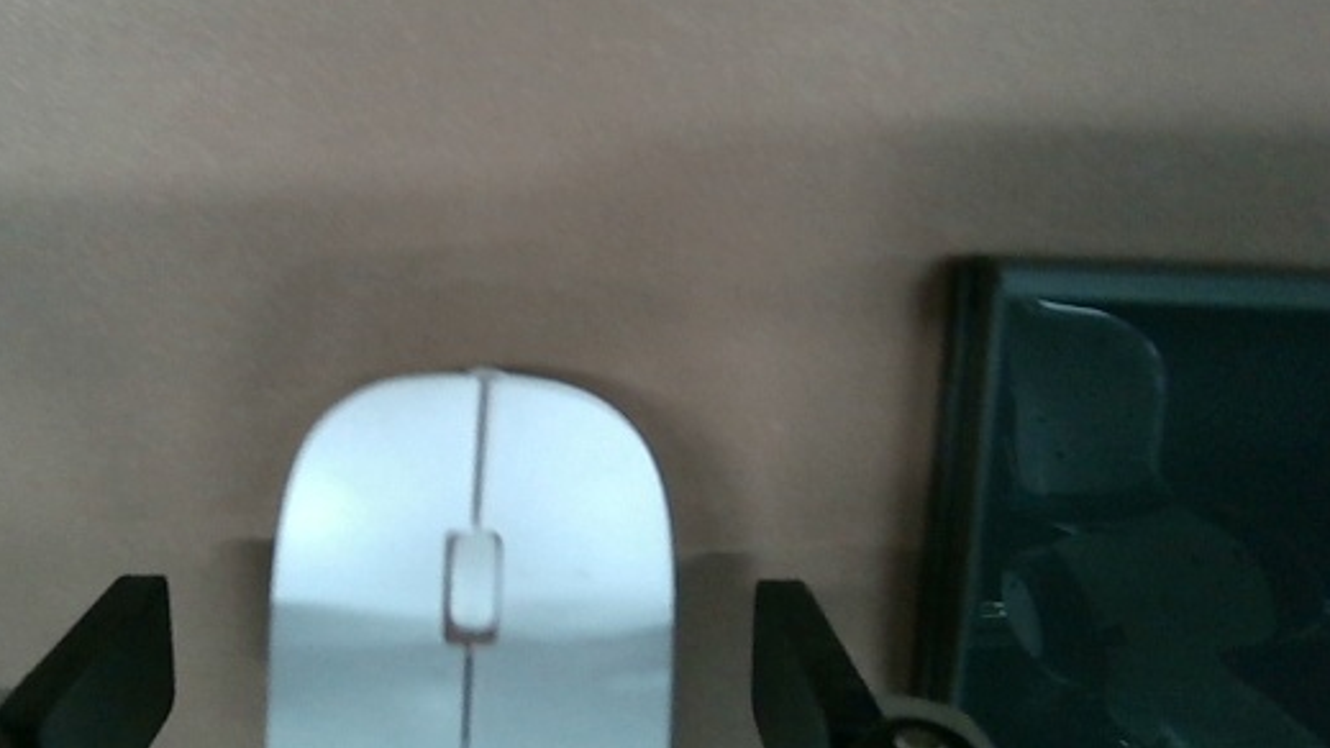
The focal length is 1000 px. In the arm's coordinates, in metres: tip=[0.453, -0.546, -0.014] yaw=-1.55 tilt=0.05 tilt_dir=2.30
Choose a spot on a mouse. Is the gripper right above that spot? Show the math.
Mouse: pixel (475, 564)
Going straight down, the gripper lands at: (463, 642)
Offset right in the picture: about 0.006 m
Offset up in the picture: about 0.026 m
Picture right, in the arm's axes = (cos(yaw), sin(yaw)) = (cos(-1.55), sin(-1.55)) = (0.021, -1.000)
Picture up, in the arm's axes = (-sin(yaw), cos(yaw)) = (1.000, 0.021)
Move = offset right * picture right + offset up * picture up = 0.006 * (0.021, -1.000) + 0.026 * (1.000, 0.021) = (0.026, -0.005) m
New position = tip + move = (0.453, -0.546) + (0.026, -0.005) = (0.479, -0.551) m
Length of the move = sqrt(0.026^2 + (-0.005)^2) = 0.026 m
Lined up (within 0.02 m)? 0.026 >= 0.02, so no
